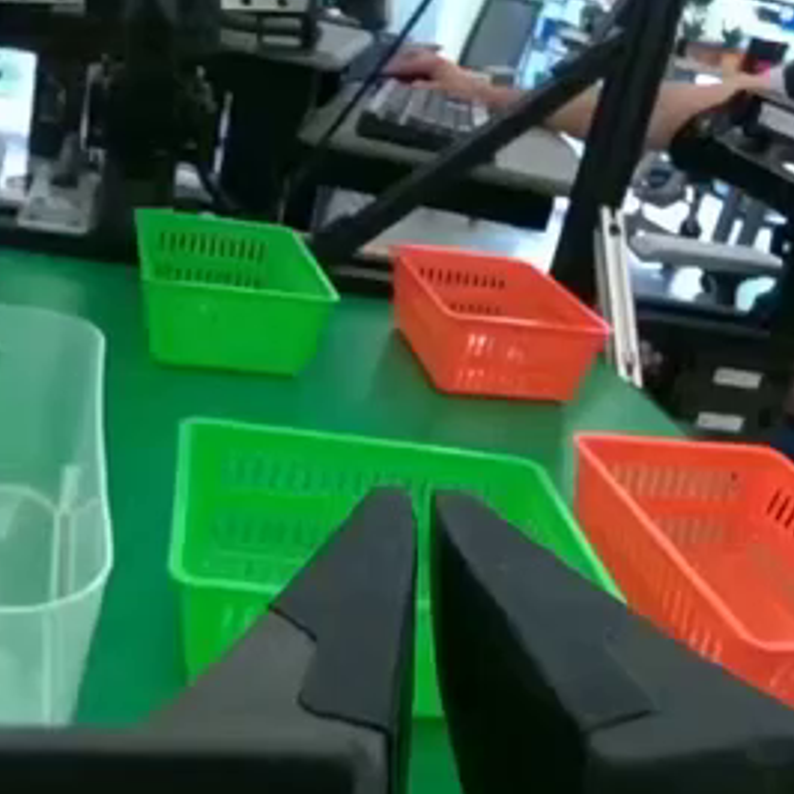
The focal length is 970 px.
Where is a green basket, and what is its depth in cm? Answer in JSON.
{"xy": [240, 294], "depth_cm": 55.3}
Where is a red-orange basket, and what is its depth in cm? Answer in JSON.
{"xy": [738, 553], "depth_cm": 47.6}
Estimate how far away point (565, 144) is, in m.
1.02
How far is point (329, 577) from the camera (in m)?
0.08
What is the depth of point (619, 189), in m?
0.76
